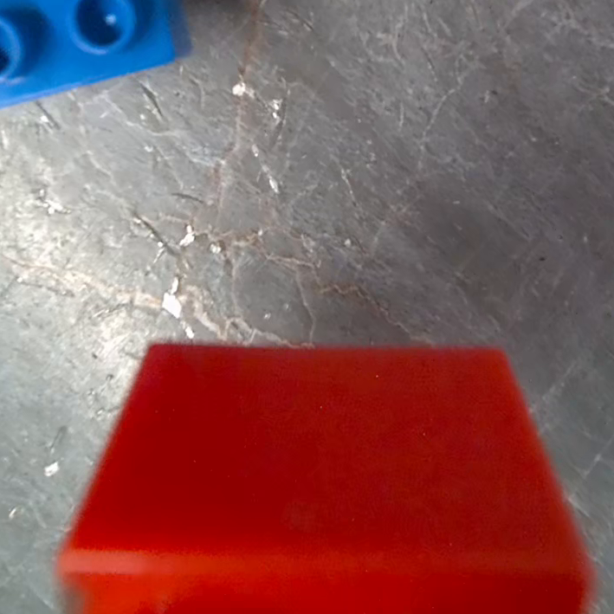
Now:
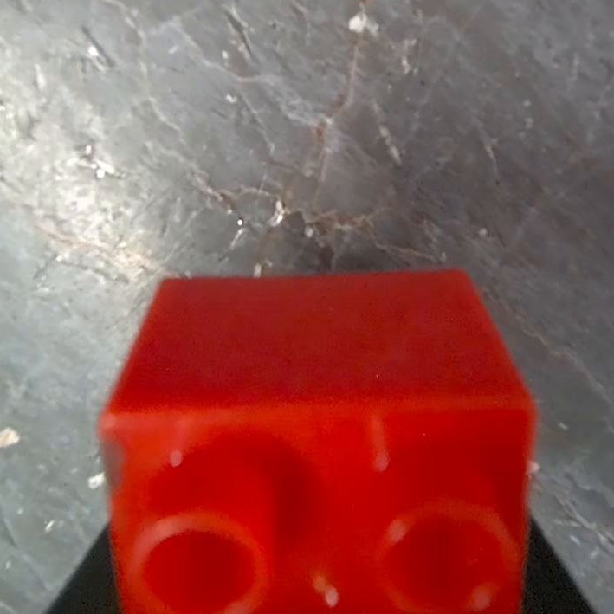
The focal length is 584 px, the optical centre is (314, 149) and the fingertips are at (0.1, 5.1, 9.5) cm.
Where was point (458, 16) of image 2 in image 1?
[312, 81]
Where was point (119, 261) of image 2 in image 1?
[66, 279]
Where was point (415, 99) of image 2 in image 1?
[285, 143]
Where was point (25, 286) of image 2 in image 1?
out of view
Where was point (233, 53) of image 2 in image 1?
[148, 115]
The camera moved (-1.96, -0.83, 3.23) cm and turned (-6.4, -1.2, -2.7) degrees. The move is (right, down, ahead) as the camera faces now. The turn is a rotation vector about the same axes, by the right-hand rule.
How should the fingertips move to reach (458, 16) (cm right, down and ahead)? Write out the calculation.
Same point in image 1: (312, 81)
Lens distortion: small
Corrected for the turn = (312, 81) rotated by (6.4, 1.2, 2.7) degrees = (329, 14)
Disparity in x = 329 − 458 = -129 px
Pixels from centre = 329 − 314 = 15 px
Depth = (focal length × move right − pixels from centre × move ahead) / disparity = (584 × (-1.96) − 15 × 3.23) / (-129) = (-1144.64 − 48.45) / (-129) = -1193.09 / (-129) = 9.2 cm
Right of the camera = (x − centre x) × depth / focal length = (458 − 314) × 9.2 / 584 = 2.3 cm
Down from the camera = (y − centre y) × depth / focal length = (16 − 149) × 9.2 / 584 = -2.1 cm
Offset = (right, down, depth) − fingertips = (2.3, -2.1, 9.2) − (0.1, 5.1, 9.5) = (2.2, -7.2, -0.3) cm
Would closing now pinch that exact spot? no
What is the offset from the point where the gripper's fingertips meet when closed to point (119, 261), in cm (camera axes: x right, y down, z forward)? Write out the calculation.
Same point in image 1: (66, 279)
Lens distortion: small
Corrected for the turn = (66, 279) rotated by (6.4, 1.2, 2.7) degrees = (80, 200)
Disparity in y = 200 − 261 = -61 px
Pixels from centre = 200 − 149 = 51 px
Depth = (focal length × move down − pixels from centre × move ahead) / disparity = (584 × (-0.83) − 51 × 3.23) / (-61) = (-484.72 − 164.73) / (-61) = -649.45 / (-61) = 10.6 cm
Right of the camera ≈ -3.6 cm
Down from the camera ≈ 1.9 cm
Offset = (right, down, depth) − fingertips = (-3.6, 1.9, 10.6) − (0.1, 5.1, 9.5) = (-3.7, -3.2, 1.1) cm
Would closing now pinch that exact spot? no
